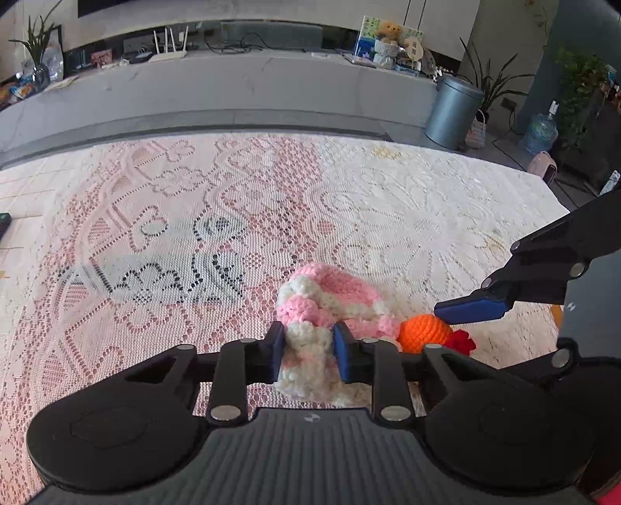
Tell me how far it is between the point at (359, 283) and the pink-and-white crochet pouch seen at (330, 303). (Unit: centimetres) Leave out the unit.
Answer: 4.1
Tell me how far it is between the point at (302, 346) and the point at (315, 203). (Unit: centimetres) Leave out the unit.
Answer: 17.0
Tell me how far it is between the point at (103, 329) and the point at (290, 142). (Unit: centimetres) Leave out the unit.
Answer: 29.7
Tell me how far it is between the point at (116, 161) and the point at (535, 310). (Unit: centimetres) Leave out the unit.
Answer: 50.6
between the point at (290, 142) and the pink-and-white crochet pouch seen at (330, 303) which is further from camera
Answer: point at (290, 142)
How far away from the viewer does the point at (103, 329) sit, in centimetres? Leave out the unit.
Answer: 16.1
